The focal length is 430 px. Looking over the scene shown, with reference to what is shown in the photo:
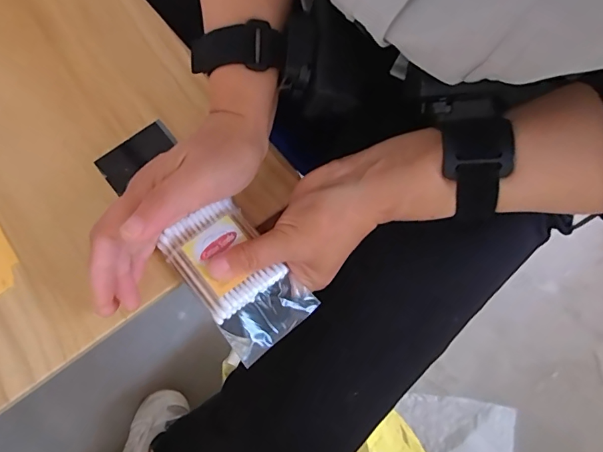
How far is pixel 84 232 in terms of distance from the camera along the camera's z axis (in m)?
0.289

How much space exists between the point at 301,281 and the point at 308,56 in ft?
0.462

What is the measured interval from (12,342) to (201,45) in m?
0.225

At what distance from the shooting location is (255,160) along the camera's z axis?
258 millimetres

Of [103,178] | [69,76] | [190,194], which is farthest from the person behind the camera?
[69,76]

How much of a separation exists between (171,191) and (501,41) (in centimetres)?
16.2

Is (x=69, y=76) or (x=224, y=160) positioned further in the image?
(x=69, y=76)

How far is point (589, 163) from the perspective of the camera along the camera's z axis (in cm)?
25.2

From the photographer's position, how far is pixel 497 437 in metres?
0.796

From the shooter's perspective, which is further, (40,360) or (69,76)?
(69,76)

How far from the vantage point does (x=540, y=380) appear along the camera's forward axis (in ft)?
2.891

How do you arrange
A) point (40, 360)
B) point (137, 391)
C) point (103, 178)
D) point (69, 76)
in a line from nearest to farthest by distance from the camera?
point (40, 360) < point (103, 178) < point (69, 76) < point (137, 391)

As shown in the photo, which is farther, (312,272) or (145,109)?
(145,109)

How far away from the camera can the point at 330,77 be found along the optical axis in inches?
10.43

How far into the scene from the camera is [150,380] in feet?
2.480

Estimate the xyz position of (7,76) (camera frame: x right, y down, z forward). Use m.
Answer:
(-0.236, -0.119, 0.324)

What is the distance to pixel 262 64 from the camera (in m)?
0.263

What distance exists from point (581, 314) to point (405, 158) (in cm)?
85.4

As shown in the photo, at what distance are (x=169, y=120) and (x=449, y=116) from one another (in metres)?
0.194

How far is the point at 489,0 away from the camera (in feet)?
0.605

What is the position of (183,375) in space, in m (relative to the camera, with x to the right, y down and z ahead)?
(-0.219, 0.275, 0.760)

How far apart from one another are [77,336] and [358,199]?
198mm

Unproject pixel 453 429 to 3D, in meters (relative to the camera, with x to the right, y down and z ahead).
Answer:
(0.263, 0.366, 0.799)
